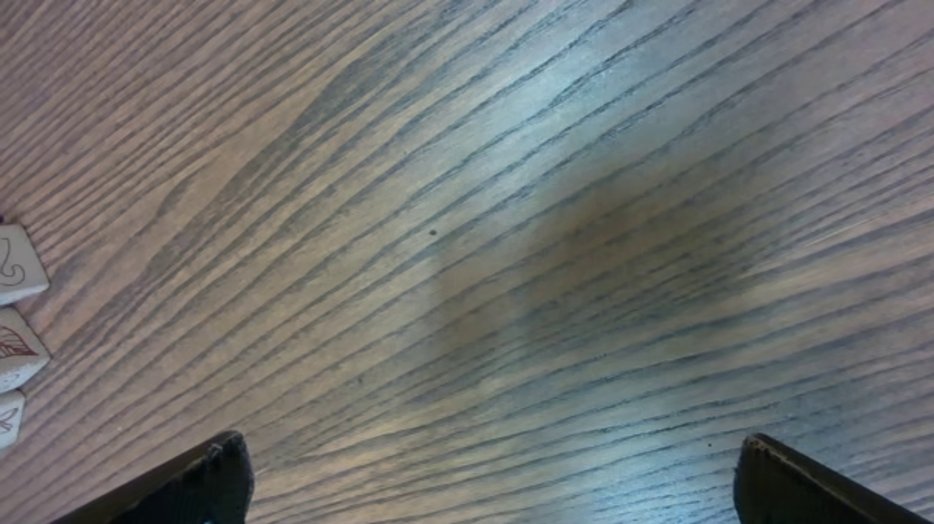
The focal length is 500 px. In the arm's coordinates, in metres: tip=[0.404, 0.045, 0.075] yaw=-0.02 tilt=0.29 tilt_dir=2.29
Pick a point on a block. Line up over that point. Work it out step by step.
Block: pixel (25, 356)
Spot straight below the gripper: (537, 327)
Offset right in the image ≈ -0.236 m
Offset up in the image ≈ -0.033 m
Image right, in the arm's axes = (cos(yaw), sin(yaw)) = (cos(-0.02), sin(-0.02)) = (1.000, -0.020)
Image up, in the arm's axes = (-sin(yaw), cos(yaw)) = (0.020, 1.000)
Move = offset right · image right + offset up · image up = -0.236 · (1.000, -0.020) + (-0.033) · (0.020, 1.000) = (-0.237, -0.028) m
Goal = tip + move = (0.404, 0.045) + (-0.237, -0.028) = (0.167, 0.017) m
Length of the move = √((-0.237)² + (-0.028)²) = 0.239 m
Lined up to begin with (within 0.02 m)? 0.239 ≥ 0.02, so no
